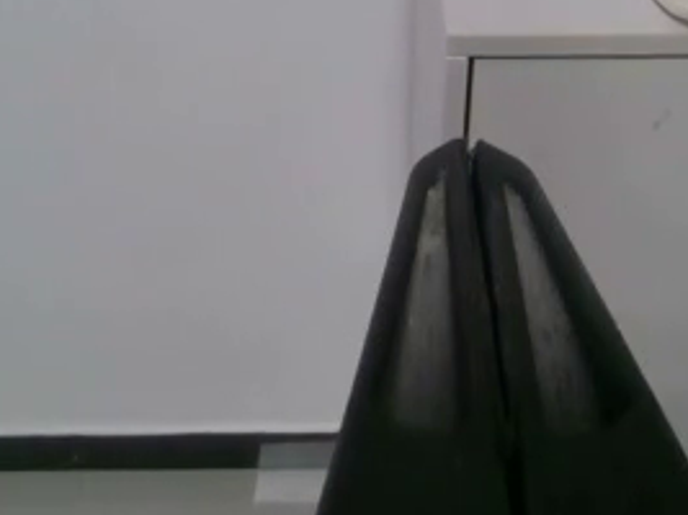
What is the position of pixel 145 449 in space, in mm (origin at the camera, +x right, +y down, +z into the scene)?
(-247, 239, 1081)

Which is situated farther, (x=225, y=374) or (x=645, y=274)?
(x=225, y=374)

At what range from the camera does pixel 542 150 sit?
399 millimetres

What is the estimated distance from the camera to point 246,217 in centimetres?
83.3

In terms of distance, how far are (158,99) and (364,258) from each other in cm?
25.9

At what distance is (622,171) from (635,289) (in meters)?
0.091

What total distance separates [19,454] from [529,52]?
3.069 ft

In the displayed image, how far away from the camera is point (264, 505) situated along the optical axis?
3.573ft

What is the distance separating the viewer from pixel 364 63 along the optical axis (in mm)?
714

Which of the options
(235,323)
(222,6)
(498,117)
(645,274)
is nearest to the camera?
(498,117)

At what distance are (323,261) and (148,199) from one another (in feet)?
0.607

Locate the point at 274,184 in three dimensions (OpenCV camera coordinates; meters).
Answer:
(-0.066, -0.071, 0.803)

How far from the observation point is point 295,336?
0.954 metres

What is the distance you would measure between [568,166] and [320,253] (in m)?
0.478

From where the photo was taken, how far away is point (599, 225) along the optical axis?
43.5 centimetres

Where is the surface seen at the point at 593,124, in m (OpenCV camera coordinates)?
(0.119, -0.063, 0.389)

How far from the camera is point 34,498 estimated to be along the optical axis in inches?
43.30

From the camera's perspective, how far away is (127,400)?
1034 mm

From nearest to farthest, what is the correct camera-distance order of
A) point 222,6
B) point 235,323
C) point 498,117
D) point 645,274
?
point 498,117 → point 645,274 → point 222,6 → point 235,323

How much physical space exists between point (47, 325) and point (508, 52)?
2.364 ft

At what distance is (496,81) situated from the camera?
1.218 ft

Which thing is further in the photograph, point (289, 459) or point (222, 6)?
point (289, 459)

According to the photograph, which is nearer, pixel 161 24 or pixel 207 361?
pixel 161 24
